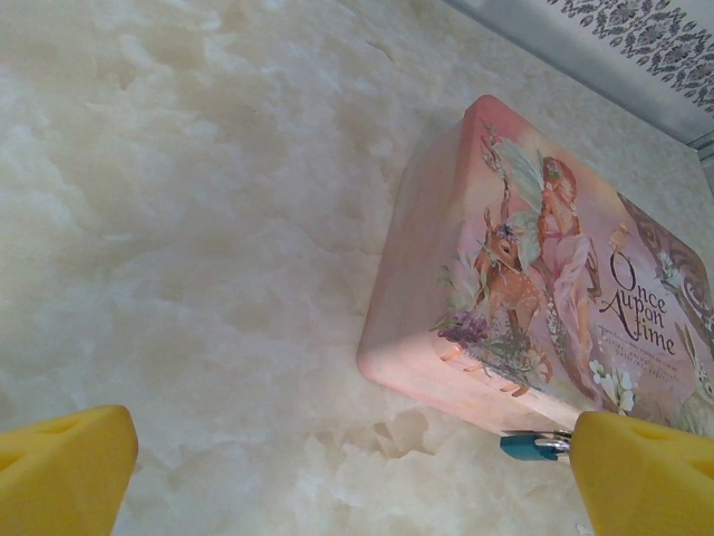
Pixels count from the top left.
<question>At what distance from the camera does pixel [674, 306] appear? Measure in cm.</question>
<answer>approximately 30.0 centimeters</answer>
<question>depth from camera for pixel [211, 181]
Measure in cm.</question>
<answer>approximately 25.5 centimeters</answer>
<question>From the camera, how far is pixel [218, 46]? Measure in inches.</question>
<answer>approximately 11.5 inches</answer>
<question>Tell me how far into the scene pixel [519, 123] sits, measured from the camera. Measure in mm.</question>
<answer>approximately 281 millimeters</answer>
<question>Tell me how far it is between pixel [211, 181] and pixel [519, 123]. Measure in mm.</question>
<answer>approximately 196 millimeters</answer>
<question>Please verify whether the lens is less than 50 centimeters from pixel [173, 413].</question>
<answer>yep</answer>
